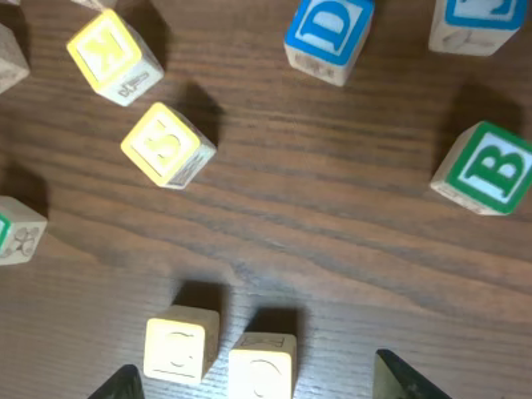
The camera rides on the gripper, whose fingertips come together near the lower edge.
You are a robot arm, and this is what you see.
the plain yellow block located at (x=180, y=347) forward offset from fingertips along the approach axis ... 97 millimeters
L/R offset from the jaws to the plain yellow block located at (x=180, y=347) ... 32 millimeters left
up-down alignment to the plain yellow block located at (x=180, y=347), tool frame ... 65 millimeters down
